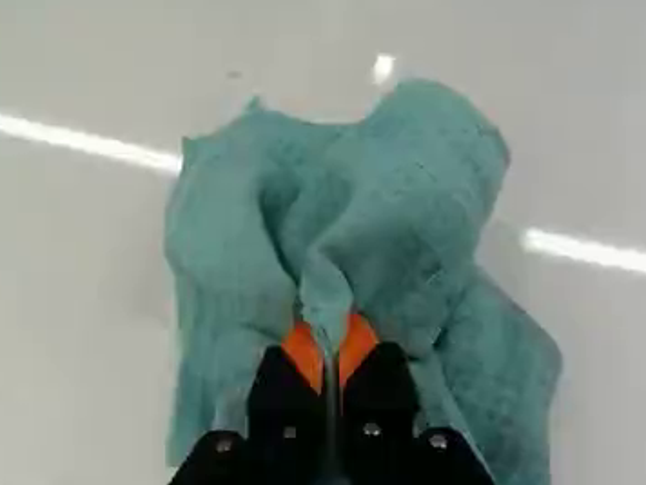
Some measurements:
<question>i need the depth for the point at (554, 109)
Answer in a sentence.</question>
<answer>From the viewpoint of this photo, the point at (554, 109) is 26.1 centimetres away.</answer>
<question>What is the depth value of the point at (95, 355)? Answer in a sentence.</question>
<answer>The camera is separated from the point at (95, 355) by 21.9 centimetres.</answer>
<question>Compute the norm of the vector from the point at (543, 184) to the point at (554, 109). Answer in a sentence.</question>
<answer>As the crow flies, the point at (543, 184) to the point at (554, 109) is 5.1 centimetres.</answer>
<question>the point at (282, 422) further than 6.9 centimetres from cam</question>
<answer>Yes</answer>
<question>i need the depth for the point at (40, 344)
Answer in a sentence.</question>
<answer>Measured from the camera, the point at (40, 344) is 22.1 centimetres away.</answer>
